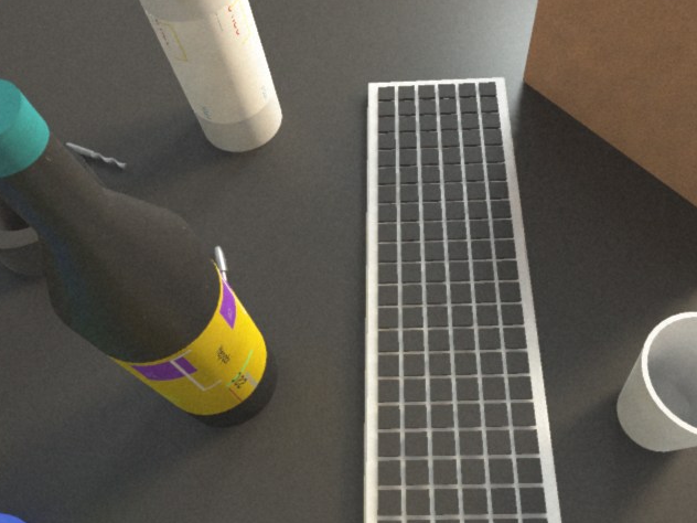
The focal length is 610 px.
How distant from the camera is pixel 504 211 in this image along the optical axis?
502 millimetres

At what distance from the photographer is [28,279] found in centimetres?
54.2

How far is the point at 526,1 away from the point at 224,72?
0.343m

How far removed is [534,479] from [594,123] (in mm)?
320

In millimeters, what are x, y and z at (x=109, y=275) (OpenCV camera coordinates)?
(-104, 6, 277)

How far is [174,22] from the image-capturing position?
1.487ft

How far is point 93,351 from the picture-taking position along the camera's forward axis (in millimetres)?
504

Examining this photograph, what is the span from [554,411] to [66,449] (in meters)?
0.360

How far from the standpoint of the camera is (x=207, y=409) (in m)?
0.417

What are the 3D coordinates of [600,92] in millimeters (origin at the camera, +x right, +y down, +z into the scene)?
(216, -145, 513)

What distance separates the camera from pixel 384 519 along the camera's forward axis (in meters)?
0.406

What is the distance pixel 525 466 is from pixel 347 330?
0.546ft

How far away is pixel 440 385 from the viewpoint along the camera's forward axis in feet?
1.446

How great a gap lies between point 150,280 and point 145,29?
0.482 meters

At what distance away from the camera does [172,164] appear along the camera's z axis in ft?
1.918

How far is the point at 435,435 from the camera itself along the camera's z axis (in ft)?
1.394

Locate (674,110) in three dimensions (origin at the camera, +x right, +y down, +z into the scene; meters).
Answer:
(0.253, -0.117, 0.461)
